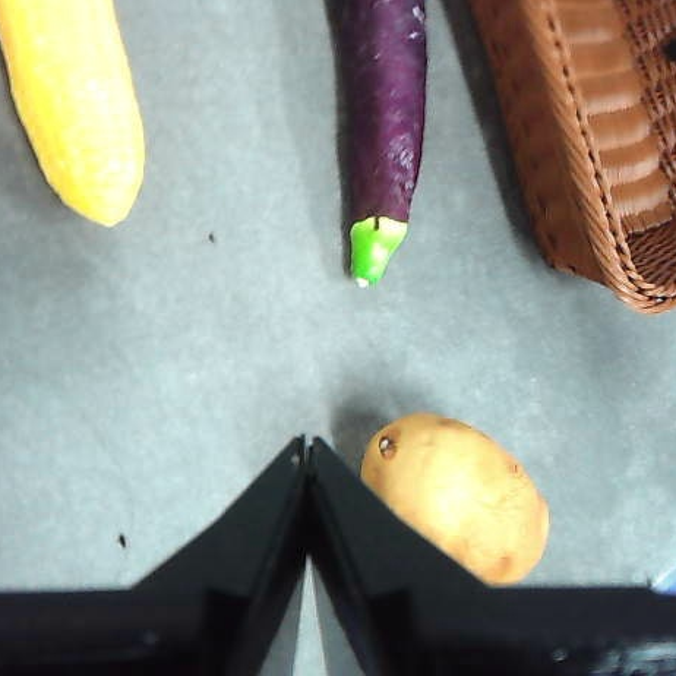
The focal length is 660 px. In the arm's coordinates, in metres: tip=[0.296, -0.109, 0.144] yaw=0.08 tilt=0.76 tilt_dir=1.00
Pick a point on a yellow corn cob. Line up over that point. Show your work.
Yellow corn cob: pixel (56, 18)
Spot straight below the gripper: (129, 467)
Error right in the image: about -0.043 m
Error up in the image: about 0.144 m
Image right, in the arm's axes = (cos(yaw), sin(yaw)) = (cos(0.08), sin(0.08)) = (0.997, 0.080)
Image up, in the arm's axes = (-sin(yaw), cos(yaw)) = (-0.080, 0.997)
Move = error right * image right + error up * image up = -0.043 * (0.997, 0.080) + 0.144 * (-0.080, 0.997) = (-0.054, 0.140) m
New position = tip + move = (0.296, -0.109) + (-0.054, 0.140) = (0.242, 0.031) m
Distance to move = sqrt((-0.054)^2 + 0.140^2) = 0.150 m
Lined up to begin with (within 0.02 m)? 0.150 >= 0.02, so no
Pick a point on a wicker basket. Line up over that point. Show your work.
Wicker basket: pixel (638, 148)
Spot straight below the gripper: (129, 467)
Error right in the image: about 0.321 m
Error up in the image: about 0.205 m
Image right, in the arm's axes = (cos(yaw), sin(yaw)) = (cos(0.08), sin(0.08)) = (0.997, 0.080)
Image up, in the arm's axes = (-sin(yaw), cos(yaw)) = (-0.080, 0.997)
Move = error right * image right + error up * image up = 0.321 * (0.997, 0.080) + 0.205 * (-0.080, 0.997) = (0.304, 0.230) m
New position = tip + move = (0.296, -0.109) + (0.304, 0.230) = (0.600, 0.121) m
Distance to move = sqrt(0.304^2 + 0.230^2) = 0.381 m
Lined up to begin with (within 0.02 m)? 0.381 >= 0.02, so no
